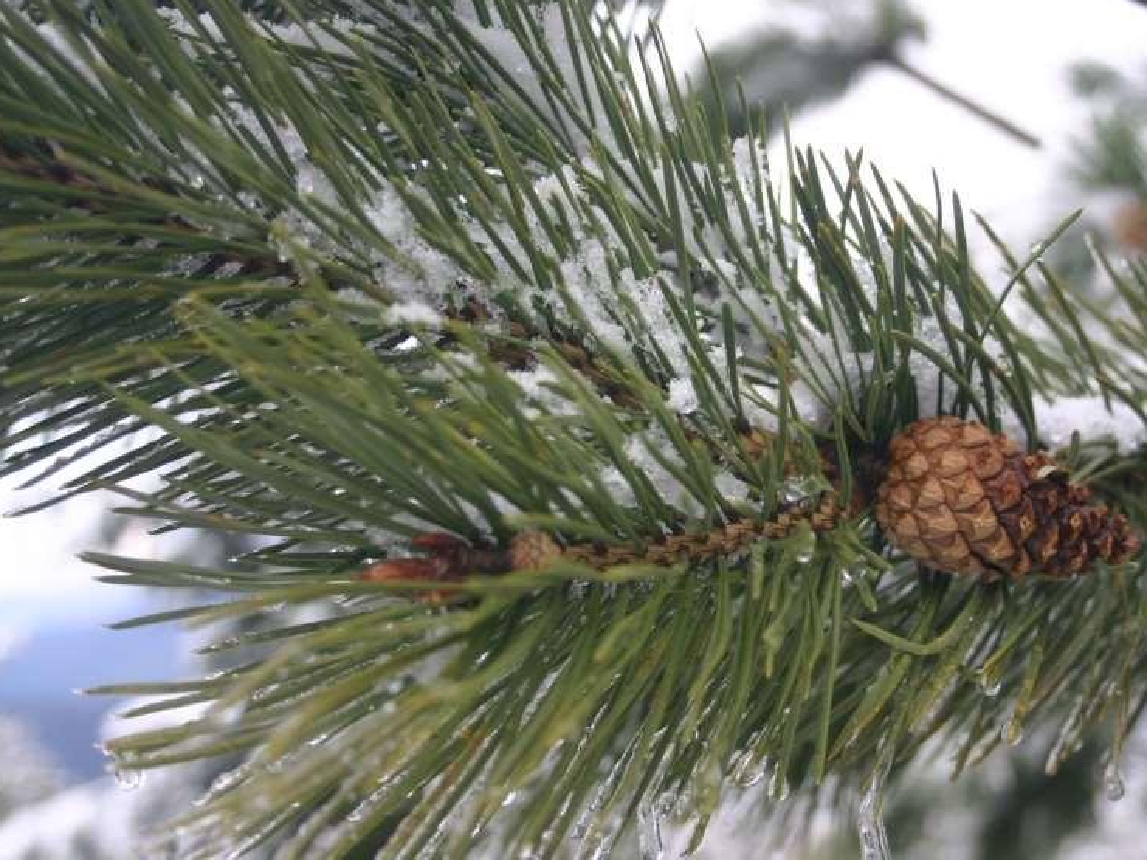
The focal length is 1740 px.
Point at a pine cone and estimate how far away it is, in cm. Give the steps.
Location: (991, 507)
Edge pixels: (885, 473), (1133, 550)
Span in the image = sqrt((1133 - 885)**2 + (550 - 473)**2) = 260 px
Actual span ~ 5.5 cm
Distance = focal length * actual span / span in the image = 1740 * 5.5 / 260 = 36.8 cm
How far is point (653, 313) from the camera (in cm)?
35.1
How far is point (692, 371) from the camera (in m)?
0.34
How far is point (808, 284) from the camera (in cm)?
38.0
